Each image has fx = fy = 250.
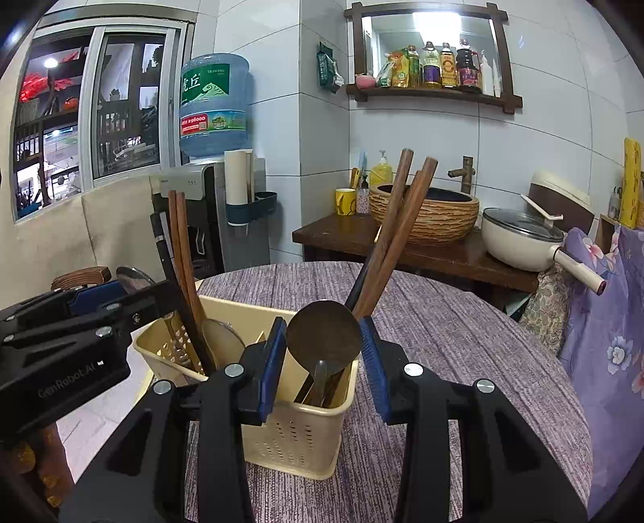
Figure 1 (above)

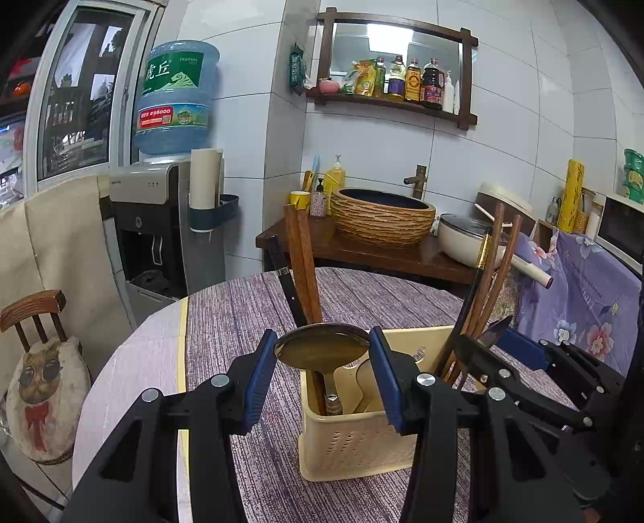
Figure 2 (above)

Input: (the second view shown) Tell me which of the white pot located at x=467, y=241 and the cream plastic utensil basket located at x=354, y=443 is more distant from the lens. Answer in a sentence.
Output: The white pot is further.
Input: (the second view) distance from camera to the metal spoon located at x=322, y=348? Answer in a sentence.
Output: That's 117 millimeters.
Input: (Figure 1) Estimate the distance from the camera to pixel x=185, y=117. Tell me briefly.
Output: Around 639 millimeters.
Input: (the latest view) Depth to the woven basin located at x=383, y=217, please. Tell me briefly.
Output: Estimated at 698 millimeters.
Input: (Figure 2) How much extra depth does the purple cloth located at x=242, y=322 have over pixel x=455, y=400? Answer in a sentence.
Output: It's 326 millimeters farther away.
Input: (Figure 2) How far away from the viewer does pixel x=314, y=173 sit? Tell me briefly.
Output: Maybe 1041 millimeters.
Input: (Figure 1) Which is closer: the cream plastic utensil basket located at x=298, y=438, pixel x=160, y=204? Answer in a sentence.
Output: It's the cream plastic utensil basket located at x=298, y=438.
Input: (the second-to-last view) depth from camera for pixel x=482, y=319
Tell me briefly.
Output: About 366 millimeters from the camera.
